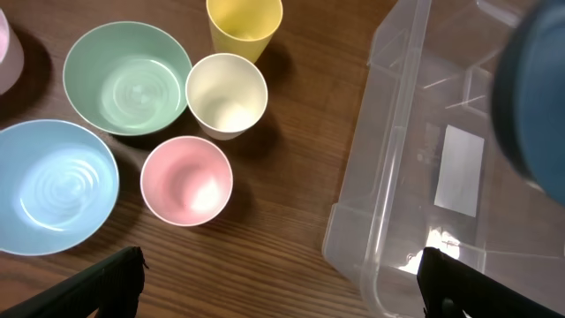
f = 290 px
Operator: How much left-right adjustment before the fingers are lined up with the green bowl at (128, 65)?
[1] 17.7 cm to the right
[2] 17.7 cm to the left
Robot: [2] 17.7 cm to the left
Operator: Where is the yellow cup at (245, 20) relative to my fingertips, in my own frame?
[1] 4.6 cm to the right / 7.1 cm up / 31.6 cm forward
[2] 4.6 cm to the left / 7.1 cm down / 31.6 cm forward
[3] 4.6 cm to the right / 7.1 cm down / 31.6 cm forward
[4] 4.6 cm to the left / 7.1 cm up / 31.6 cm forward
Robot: [4] 4.6 cm to the left / 7.1 cm up / 31.6 cm forward
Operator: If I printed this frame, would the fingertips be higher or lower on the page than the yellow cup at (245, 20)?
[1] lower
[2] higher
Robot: [1] lower
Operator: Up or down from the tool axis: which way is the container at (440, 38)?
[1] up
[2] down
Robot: [1] up
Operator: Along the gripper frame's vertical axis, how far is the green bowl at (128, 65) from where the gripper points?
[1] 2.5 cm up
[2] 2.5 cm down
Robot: [1] 2.5 cm up
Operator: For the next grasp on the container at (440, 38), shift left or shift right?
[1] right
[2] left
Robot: [1] right
